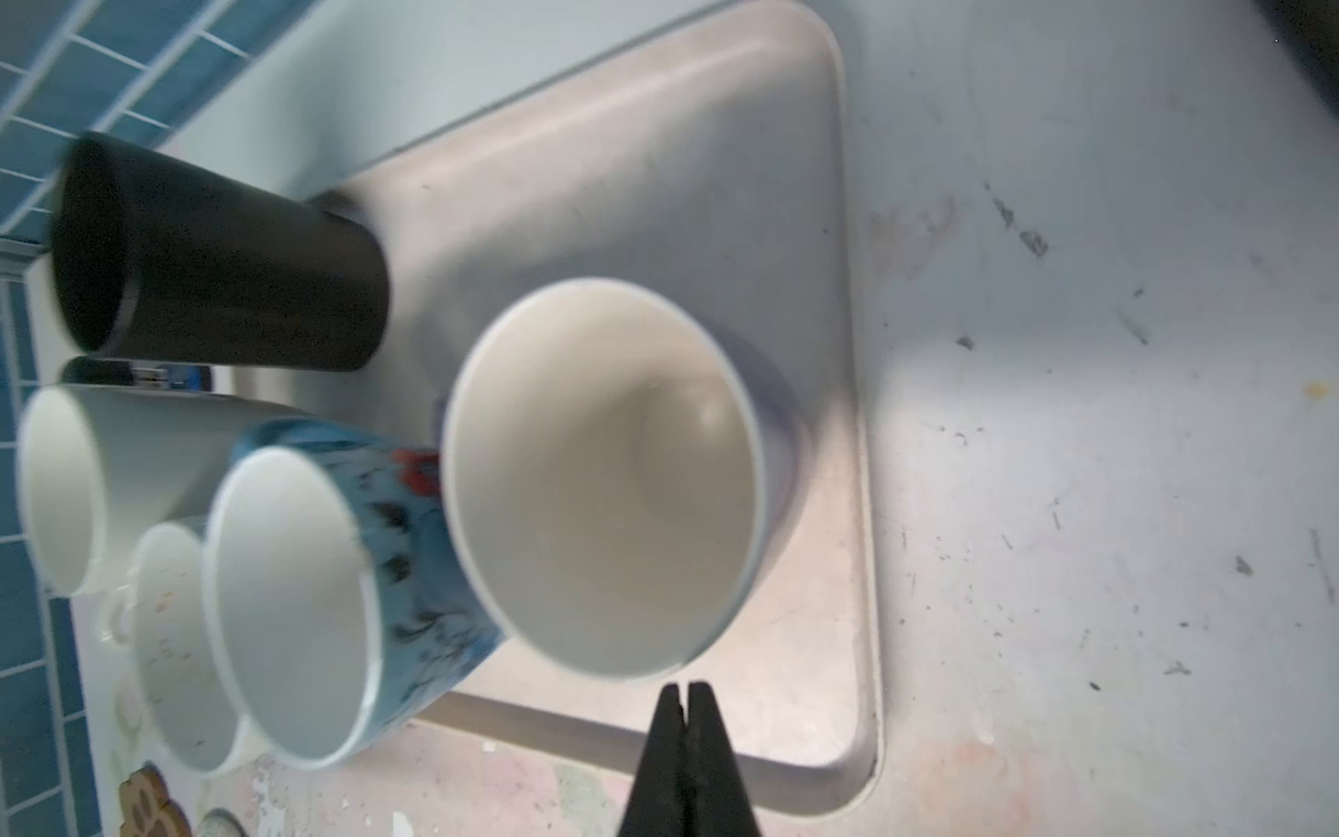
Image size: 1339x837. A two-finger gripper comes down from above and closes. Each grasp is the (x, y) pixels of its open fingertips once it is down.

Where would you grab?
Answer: [[693, 476], [893, 513]]

